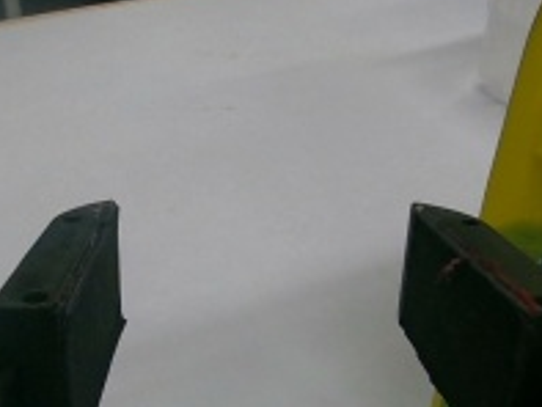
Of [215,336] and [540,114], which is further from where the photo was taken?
[215,336]

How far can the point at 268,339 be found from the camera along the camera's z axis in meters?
0.22

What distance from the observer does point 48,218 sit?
264 millimetres

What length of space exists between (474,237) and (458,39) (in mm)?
386

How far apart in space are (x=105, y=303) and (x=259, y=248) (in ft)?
0.56

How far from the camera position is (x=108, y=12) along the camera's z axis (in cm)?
45.5

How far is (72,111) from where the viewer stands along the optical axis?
337 millimetres

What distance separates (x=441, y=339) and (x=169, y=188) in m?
0.21

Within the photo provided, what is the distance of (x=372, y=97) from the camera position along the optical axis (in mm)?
371

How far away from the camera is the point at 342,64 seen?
40.5cm

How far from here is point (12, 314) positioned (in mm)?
69

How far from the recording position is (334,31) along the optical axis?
1.460ft

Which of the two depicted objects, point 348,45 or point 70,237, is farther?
point 348,45

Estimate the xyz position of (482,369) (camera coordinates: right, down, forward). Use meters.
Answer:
(0.028, 0.023, 0.084)

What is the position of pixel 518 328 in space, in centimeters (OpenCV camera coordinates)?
(3.0, 1.5, 7.6)

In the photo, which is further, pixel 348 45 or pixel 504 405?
pixel 348 45

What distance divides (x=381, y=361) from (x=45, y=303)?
0.17m

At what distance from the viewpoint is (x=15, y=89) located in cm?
35.4

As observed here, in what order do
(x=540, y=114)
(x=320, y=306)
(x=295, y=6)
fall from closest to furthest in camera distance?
(x=540, y=114) → (x=320, y=306) → (x=295, y=6)

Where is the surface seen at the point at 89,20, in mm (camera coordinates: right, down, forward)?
(-138, -138, 441)

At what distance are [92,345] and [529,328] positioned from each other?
0.06m

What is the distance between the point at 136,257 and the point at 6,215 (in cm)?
6.7

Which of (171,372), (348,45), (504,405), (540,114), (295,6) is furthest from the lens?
(295,6)
